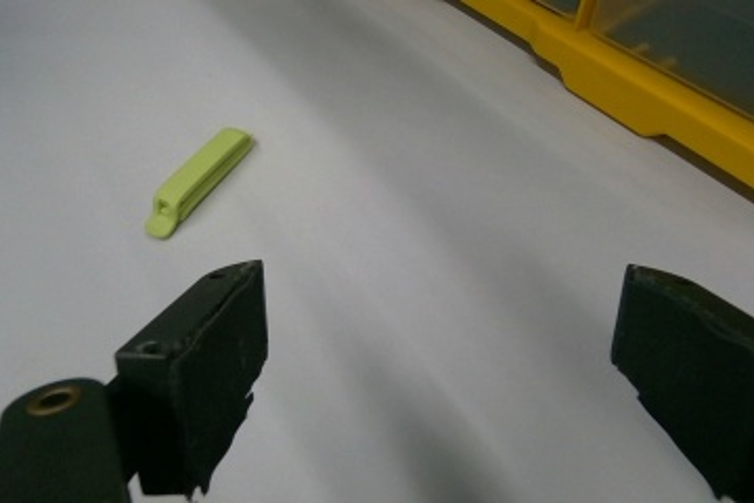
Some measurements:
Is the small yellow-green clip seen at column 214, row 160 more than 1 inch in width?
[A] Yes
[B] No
[B] No
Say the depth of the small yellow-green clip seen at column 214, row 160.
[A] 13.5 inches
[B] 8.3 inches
[B] 8.3 inches
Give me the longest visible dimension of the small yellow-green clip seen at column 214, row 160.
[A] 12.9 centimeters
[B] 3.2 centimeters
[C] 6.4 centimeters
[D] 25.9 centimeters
[C] 6.4 centimeters
